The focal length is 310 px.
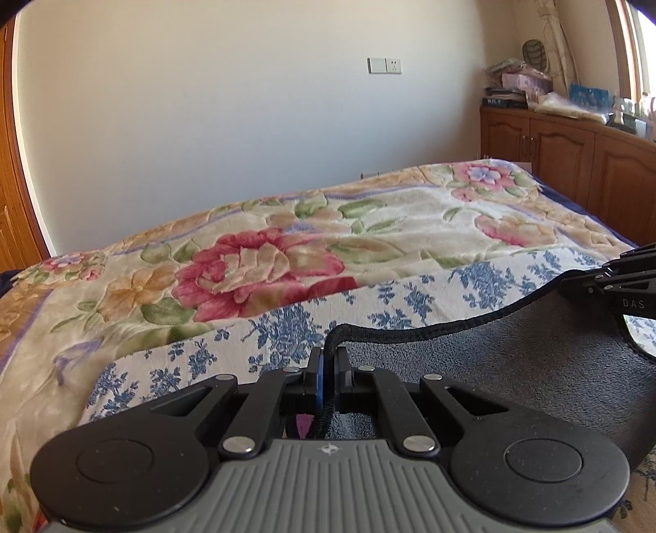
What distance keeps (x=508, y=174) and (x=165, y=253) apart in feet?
2.87

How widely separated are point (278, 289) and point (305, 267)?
0.223ft

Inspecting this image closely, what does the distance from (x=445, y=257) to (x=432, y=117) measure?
53.20 inches

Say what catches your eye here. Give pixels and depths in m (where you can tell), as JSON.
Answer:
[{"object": "blue-flowered white cloth", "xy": [286, 328], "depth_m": 0.297}, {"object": "towel", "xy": [512, 361]}, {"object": "floral blanket", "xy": [267, 267], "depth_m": 0.454}]

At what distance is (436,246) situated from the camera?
0.45m

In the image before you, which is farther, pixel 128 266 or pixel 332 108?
pixel 332 108

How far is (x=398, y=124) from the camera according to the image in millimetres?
1366

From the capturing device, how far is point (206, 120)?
1.15m

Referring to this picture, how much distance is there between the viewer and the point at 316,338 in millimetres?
284

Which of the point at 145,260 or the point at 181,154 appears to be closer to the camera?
the point at 145,260

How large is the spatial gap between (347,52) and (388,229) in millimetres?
1159

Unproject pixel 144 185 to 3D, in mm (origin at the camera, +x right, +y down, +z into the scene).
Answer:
(-890, -473, 1206)

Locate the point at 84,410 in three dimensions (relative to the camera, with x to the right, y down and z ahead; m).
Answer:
(-0.247, 0.127, 0.211)

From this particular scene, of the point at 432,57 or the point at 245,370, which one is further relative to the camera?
the point at 432,57

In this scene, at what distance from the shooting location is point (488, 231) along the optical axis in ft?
1.55

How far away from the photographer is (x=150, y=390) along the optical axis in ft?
0.78

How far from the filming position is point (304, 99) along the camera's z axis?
3.984 feet

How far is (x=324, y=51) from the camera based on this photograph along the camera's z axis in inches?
43.64
